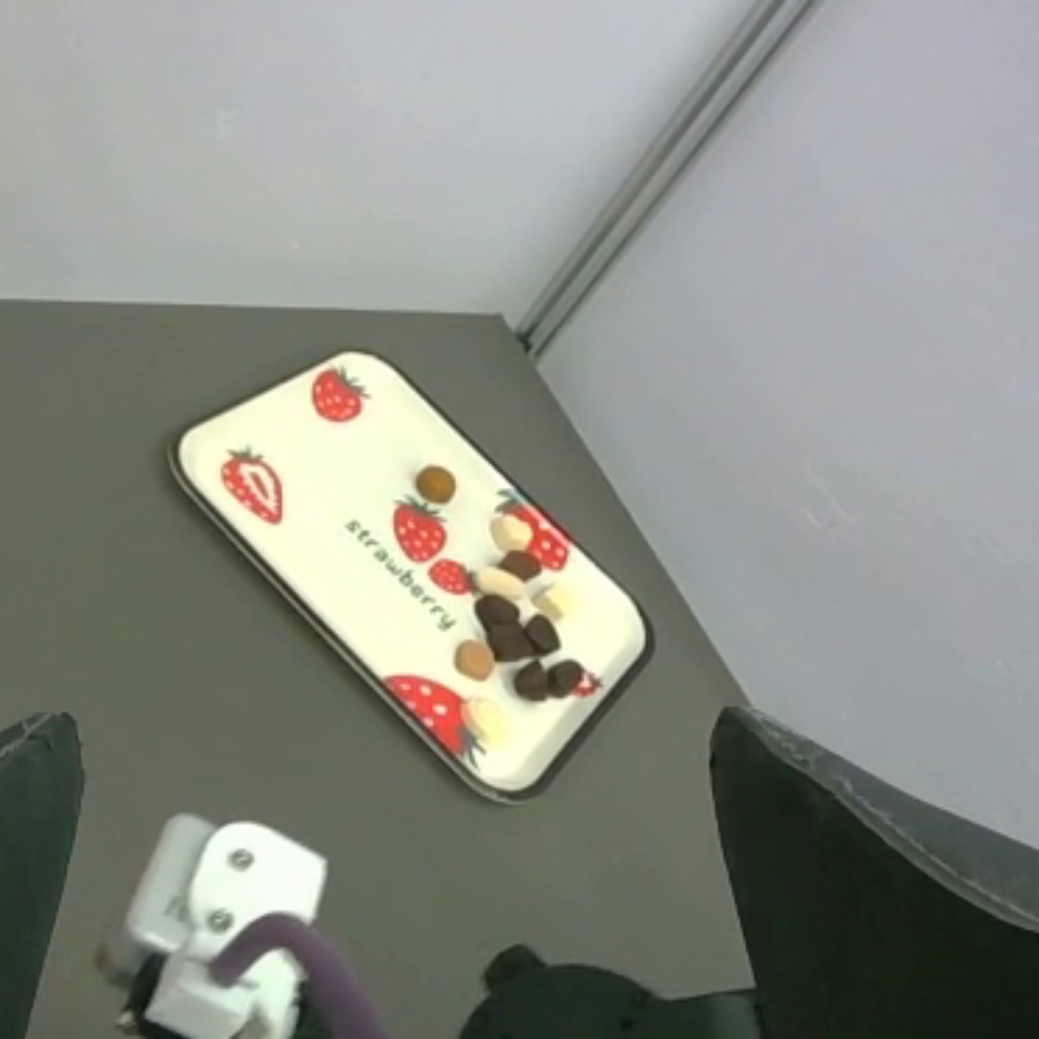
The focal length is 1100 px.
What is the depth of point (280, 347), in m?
0.891
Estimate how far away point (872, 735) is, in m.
0.894
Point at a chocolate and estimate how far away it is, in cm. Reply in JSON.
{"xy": [492, 610], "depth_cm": 81.5}
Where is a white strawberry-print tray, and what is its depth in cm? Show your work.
Location: (305, 470)
Edges: (255, 396), (587, 728)
Apparent span = √((587 - 255)² + (728 - 396)²) = 470 px
Physical span ≈ 35.3 cm
Depth = focal length · physical span / apparent span = 1100 · 35.3 / 470 = 82.6 cm
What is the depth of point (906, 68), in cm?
79.9
